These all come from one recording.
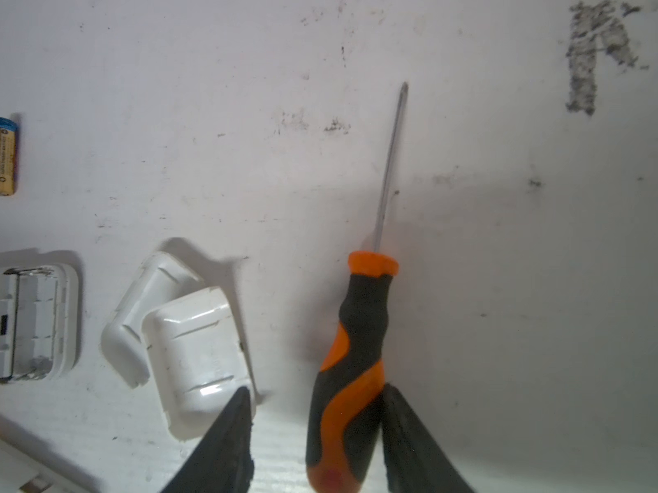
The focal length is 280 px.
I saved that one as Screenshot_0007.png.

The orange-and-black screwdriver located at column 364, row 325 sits 4.0 in from the camera.
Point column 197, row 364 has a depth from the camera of 4.9 in.
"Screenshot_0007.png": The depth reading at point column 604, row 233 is 4.2 in.
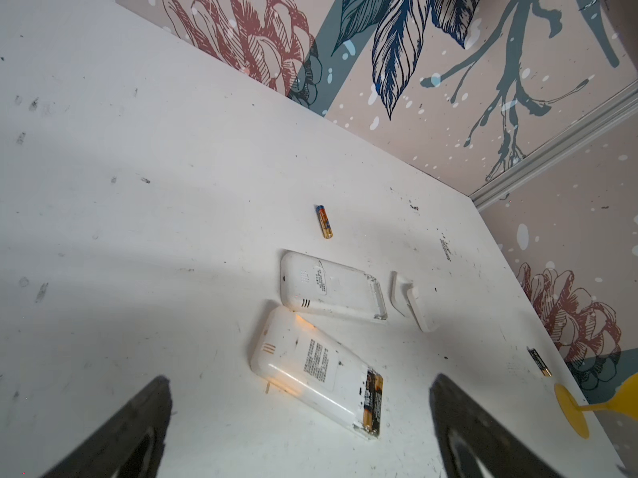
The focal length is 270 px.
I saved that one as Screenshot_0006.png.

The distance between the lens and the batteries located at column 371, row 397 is 9.5 in.
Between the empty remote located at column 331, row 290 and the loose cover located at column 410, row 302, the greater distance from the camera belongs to the loose cover.
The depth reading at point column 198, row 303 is 8.1 in.
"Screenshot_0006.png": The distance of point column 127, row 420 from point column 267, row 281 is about 7.2 in.
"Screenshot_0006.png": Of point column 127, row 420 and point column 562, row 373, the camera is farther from point column 562, row 373.
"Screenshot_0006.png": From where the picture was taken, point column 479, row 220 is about 29.4 in away.
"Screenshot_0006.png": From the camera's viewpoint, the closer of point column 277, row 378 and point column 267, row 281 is point column 277, row 378.
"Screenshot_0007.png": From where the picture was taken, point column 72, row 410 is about 5.2 in away.
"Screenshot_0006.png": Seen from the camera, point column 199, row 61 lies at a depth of 14.1 in.
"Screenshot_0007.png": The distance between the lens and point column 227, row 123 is 5.3 in.
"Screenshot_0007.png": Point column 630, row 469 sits 3.9 in from the camera.
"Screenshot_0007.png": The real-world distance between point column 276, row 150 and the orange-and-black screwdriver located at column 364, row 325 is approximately 3.3 in.
